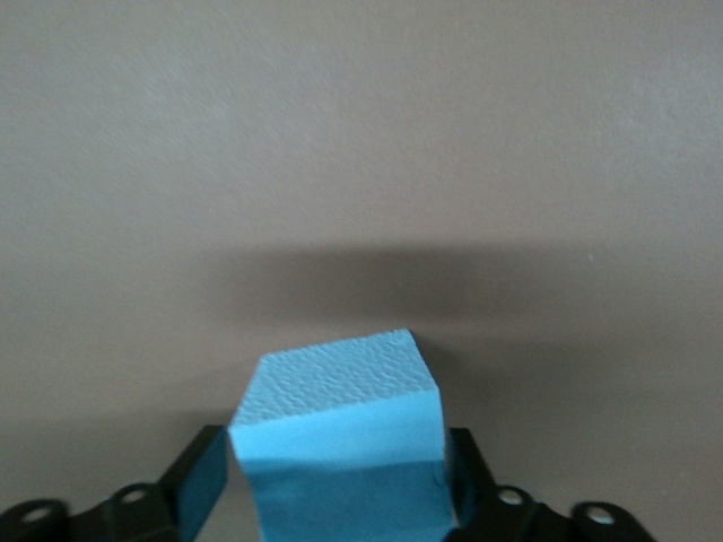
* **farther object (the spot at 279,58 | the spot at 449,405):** the spot at 449,405
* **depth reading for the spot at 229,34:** 15 cm
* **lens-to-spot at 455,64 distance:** 16 cm
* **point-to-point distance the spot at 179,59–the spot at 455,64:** 10 cm
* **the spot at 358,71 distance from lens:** 16 cm
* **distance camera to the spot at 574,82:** 17 cm
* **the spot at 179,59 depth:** 15 cm
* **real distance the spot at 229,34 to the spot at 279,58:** 2 cm
